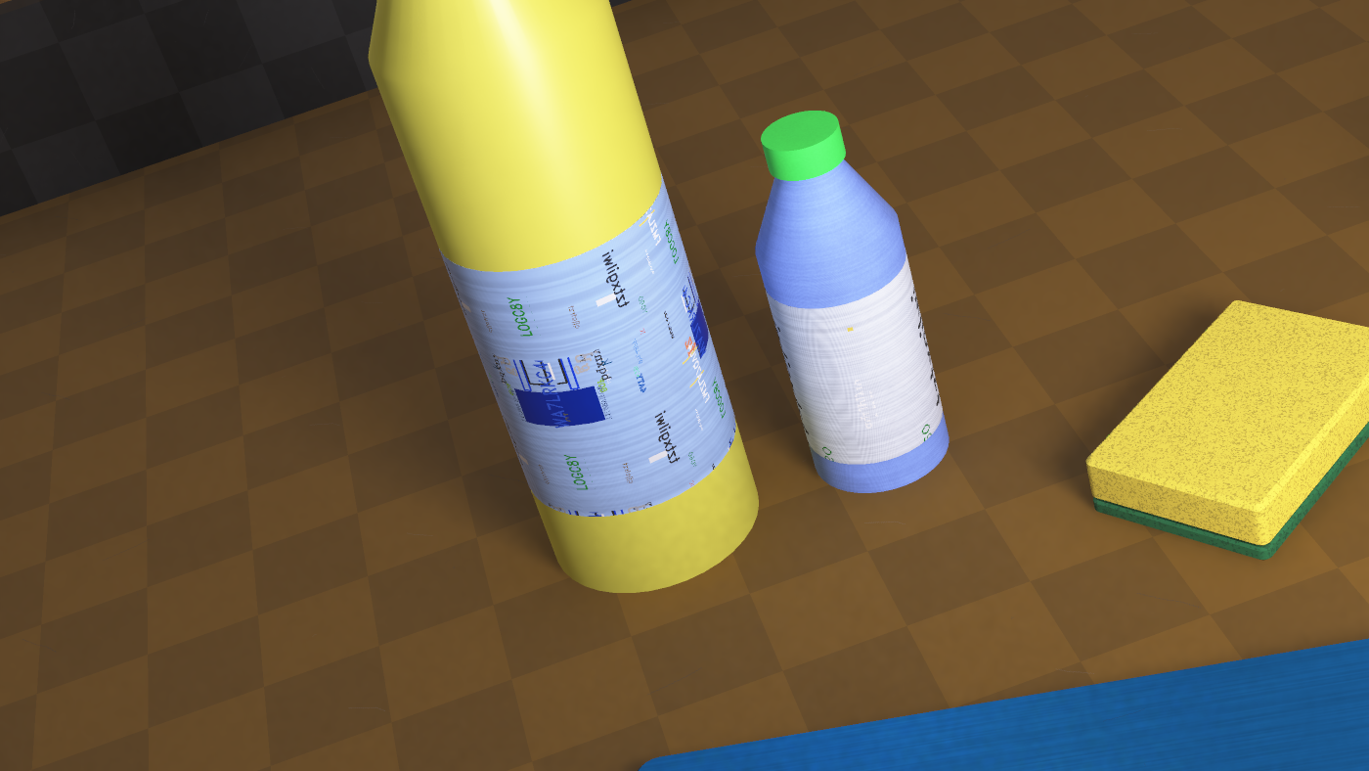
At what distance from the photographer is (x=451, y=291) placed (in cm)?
106.8

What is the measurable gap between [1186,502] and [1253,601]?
4.5 cm

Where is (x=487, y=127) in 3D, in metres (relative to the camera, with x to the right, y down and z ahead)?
(-0.068, -0.088, 0.710)

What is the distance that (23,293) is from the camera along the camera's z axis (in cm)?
119.7

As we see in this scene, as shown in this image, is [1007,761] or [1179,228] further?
[1179,228]

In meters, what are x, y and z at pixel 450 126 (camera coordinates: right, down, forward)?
(-0.081, -0.089, 0.713)

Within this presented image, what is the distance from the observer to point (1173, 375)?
0.809m

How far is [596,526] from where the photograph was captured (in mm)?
810

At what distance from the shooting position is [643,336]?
2.517 feet

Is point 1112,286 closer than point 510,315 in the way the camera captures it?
No

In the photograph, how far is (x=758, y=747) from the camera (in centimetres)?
72.0

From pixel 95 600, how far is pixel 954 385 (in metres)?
0.392

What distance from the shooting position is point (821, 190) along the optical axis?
2.550 ft

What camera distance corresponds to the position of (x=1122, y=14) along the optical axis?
112.7cm

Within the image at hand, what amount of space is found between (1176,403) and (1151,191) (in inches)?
8.10

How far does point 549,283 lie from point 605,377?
0.046m

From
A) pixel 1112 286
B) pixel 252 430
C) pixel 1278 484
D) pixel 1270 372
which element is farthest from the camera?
pixel 252 430
